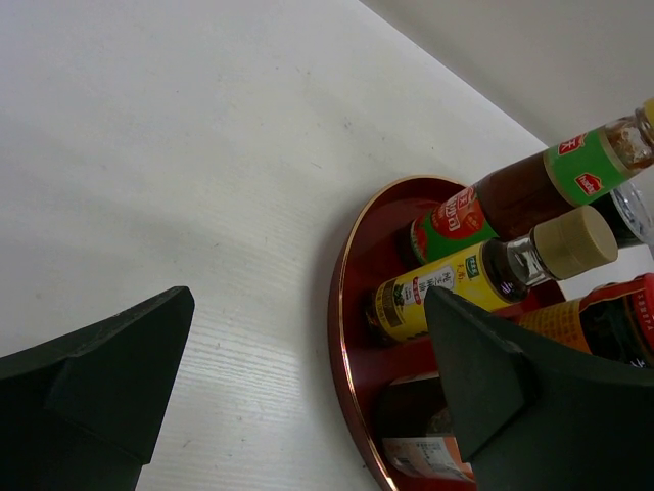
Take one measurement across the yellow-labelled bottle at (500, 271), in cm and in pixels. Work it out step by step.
Physical size ≈ 14.9 cm
Endpoints: (368, 320), (610, 231)
Apparent size = √((610 - 368)² + (320 - 231)²) = 258 px
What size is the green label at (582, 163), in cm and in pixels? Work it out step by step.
Physical size ≈ 3.6 cm
Endpoints: (569, 140), (600, 195)
Apparent size = √((600 - 569)² + (195 - 140)²) = 63 px
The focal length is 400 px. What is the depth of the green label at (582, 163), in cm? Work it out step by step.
Distance from the camera = focal length · physical size / apparent size = 400 · 3.6 / 63 = 22.9 cm
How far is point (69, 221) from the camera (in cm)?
20.5
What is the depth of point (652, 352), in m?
0.223
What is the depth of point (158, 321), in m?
0.122
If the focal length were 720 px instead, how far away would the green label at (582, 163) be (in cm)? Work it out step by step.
Distance from the camera = focal length · physical size / apparent size = 720 · 3.6 / 63 = 41.1 cm
